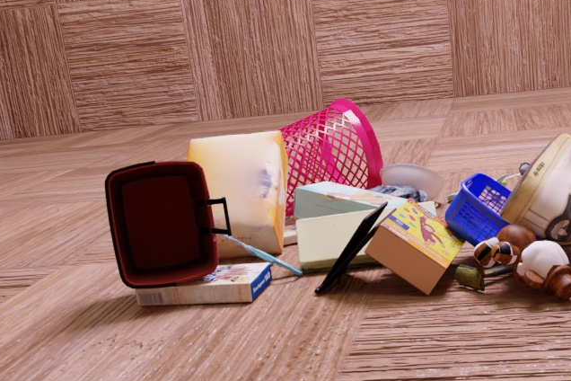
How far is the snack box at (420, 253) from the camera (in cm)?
98.0
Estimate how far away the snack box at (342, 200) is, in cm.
122.0
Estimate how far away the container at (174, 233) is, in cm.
97.1
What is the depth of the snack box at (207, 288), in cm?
101.9
